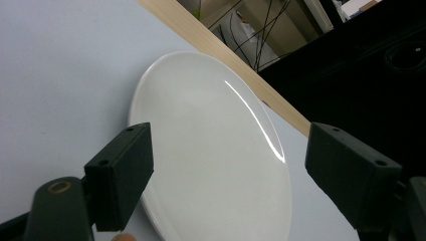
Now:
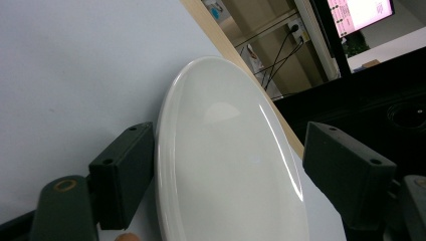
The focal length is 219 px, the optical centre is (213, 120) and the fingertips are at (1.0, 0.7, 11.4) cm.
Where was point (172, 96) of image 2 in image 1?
[138, 97]
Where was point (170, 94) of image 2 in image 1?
[136, 96]
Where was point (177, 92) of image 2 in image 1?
[144, 93]
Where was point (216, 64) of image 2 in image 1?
[183, 58]
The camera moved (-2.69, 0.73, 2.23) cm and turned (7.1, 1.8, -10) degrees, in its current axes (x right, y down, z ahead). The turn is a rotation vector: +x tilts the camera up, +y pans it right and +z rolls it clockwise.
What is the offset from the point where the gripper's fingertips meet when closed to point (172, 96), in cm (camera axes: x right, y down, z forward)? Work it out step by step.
In image 1: (138, 97)
Lens distortion: small
Corrected for the turn = (138, 97) rotated by (-7.1, -1.8, 10) degrees = (134, 111)
Parallax in x = 134 - 172 = -38 px
Pixels from centre = 134 - 213 = -79 px
Depth = (focal length · move right - pixels from centre · move ahead) / parallax = (219 · (-2.69) - (-79) · 2.23) / (-38) = (-589.11 - (-176.17)) / (-38) = -412.94 / (-38) = 10.9 cm
Right of the camera = (x - centre x) · depth / focal length = (172 - 213) · 10.9 / 219 = -2.0 cm
Down from the camera = (y - centre y) · depth / focal length = (96 - 120) · 10.9 / 219 = -1.2 cm
From the fingertips = (right, down, depth) - fingertips = (-2.0, -1.2, 10.9) - (1.0, 0.7, 11.4) = (-3.0, -1.9, -0.5) cm
Would closing now pinch that exact spot? no
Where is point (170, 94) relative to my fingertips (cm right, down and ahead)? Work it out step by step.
In image 1: (136, 96)
Lens distortion: small
Corrected for the turn = (136, 96) rotated by (-7.1, -1.8, 10) degrees = (132, 109)
Parallax in x = 132 - 170 = -38 px
Pixels from centre = 132 - 213 = -81 px
Depth = (focal length · move right - pixels from centre · move ahead) / parallax = (219 · (-2.69) - (-81) · 2.23) / (-38) = (-589.11 - (-180.63)) / (-38) = -408.48 / (-38) = 10.7 cm
Right of the camera = (x - centre x) · depth / focal length = (170 - 213) · 10.7 / 219 = -2.1 cm
Down from the camera = (y - centre y) · depth / focal length = (94 - 120) · 10.7 / 219 = -1.3 cm
From the fingertips = (right, down, depth) - fingertips = (-2.1, -1.3, 10.7) - (1.0, 0.7, 11.4) = (-3.1, -2.0, -0.7) cm
Would closing now pinch that exact spot? no
